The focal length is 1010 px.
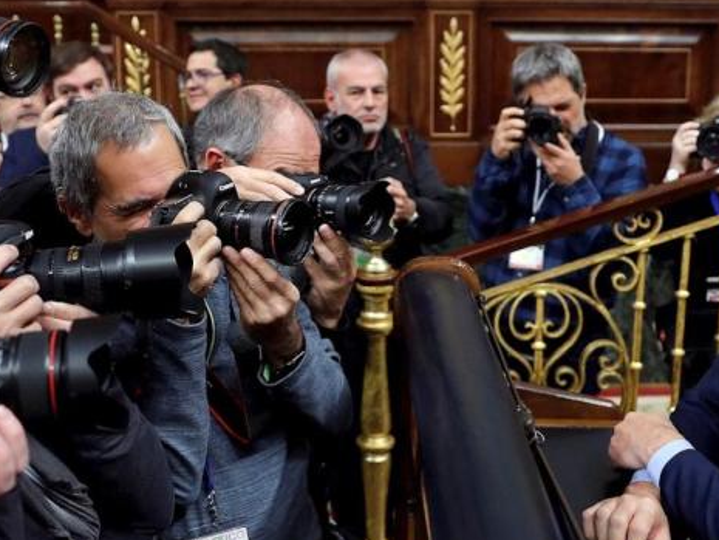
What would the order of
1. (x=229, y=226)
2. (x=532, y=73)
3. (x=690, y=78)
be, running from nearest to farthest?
1. (x=229, y=226)
2. (x=532, y=73)
3. (x=690, y=78)

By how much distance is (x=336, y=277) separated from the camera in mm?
1772

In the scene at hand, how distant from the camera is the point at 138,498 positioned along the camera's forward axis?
48.8 inches

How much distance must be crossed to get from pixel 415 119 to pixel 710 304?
7.09 ft

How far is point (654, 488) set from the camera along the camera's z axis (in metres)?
1.51

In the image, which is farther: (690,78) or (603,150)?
(690,78)

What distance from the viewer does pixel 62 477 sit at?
1181 mm

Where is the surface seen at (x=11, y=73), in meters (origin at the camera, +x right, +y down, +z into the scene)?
(-0.48, -0.27, 1.39)

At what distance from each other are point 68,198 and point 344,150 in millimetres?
1001

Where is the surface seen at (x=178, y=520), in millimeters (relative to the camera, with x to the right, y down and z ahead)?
(-258, 358, 1466)

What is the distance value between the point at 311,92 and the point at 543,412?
2.83 m

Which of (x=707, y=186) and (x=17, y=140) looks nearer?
(x=707, y=186)

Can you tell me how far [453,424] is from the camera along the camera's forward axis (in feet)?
2.99

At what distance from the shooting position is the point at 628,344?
12.7 feet

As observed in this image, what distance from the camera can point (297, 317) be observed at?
155 cm

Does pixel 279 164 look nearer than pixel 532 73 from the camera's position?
Yes

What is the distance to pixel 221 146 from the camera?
1.88 meters

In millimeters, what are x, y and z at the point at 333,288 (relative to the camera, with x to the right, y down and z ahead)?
(-45, 32, 1782)

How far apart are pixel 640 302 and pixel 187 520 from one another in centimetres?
153

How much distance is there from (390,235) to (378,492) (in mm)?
714

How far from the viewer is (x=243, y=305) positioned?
57.2 inches

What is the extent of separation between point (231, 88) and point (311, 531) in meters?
0.87

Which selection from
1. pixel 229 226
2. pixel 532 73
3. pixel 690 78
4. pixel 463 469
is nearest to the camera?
pixel 463 469
